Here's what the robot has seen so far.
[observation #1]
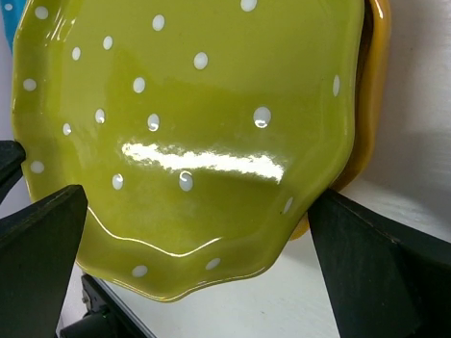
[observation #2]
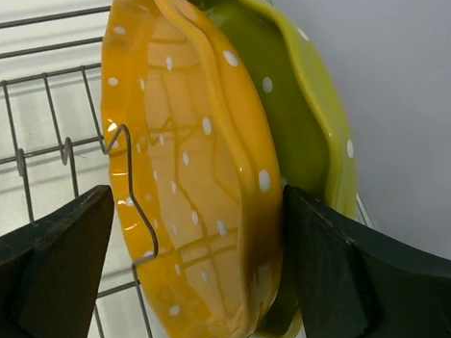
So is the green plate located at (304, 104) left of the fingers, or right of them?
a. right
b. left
a.
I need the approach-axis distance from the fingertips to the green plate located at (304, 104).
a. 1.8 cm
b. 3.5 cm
a.
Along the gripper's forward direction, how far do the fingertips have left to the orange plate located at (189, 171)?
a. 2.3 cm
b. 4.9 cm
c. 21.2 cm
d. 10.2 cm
a.
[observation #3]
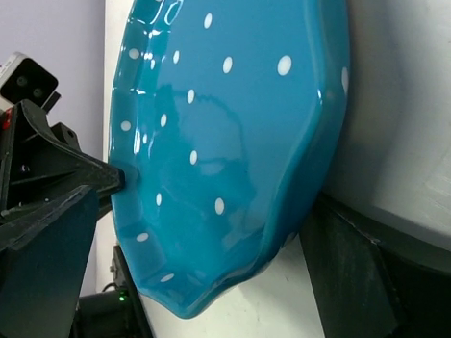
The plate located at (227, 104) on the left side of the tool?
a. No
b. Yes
a.
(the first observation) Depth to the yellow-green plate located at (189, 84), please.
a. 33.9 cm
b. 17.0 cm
b.
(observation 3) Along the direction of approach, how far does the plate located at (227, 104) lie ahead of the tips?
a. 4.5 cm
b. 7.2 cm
a.
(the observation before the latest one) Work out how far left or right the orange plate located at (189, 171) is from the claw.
left 0.3 cm
